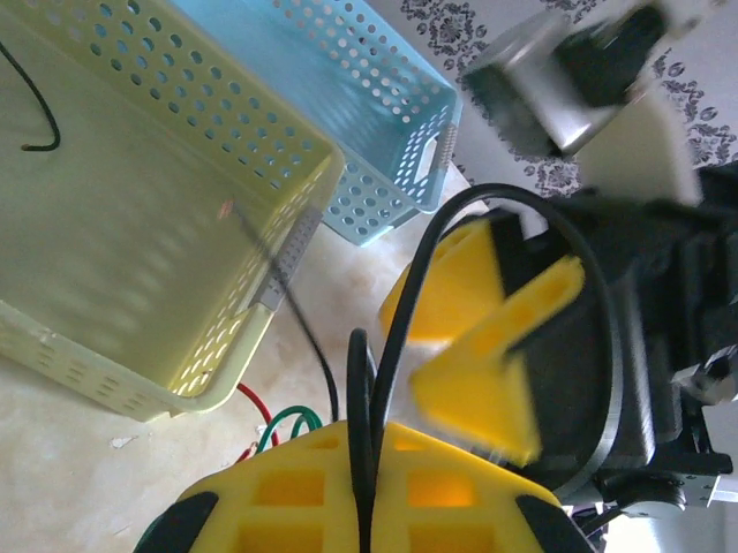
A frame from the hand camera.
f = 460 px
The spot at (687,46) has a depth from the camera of 18.4 in.
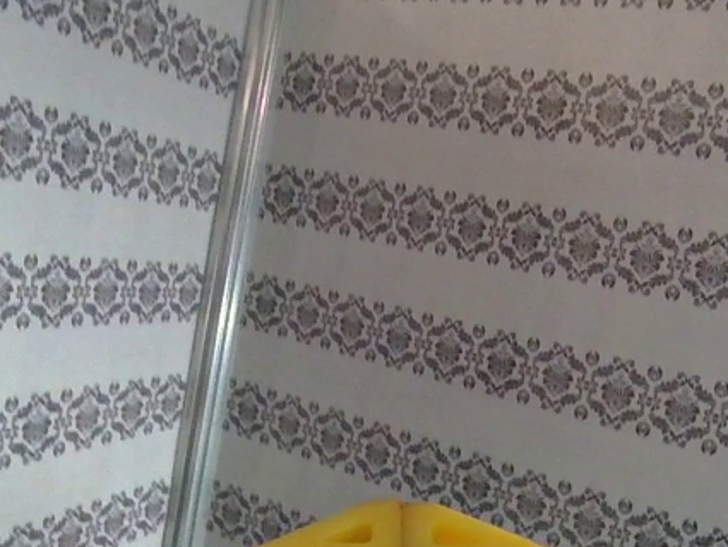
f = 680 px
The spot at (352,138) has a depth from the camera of 30.4 in.
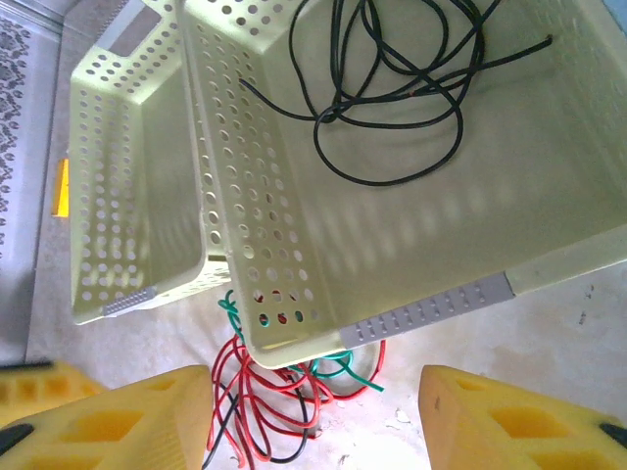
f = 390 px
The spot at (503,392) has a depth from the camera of 3.0 in.
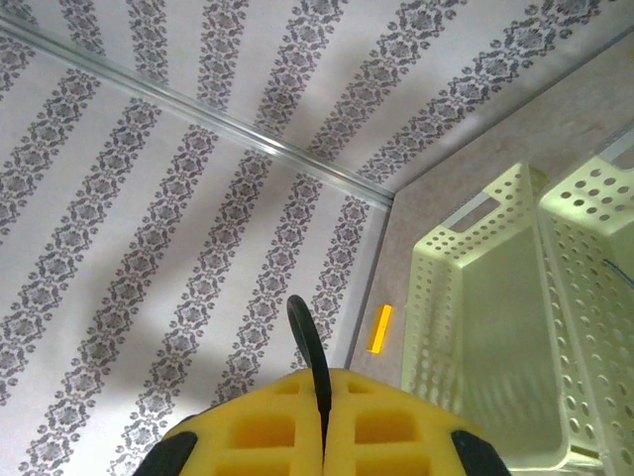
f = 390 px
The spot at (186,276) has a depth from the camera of 31.9 in.
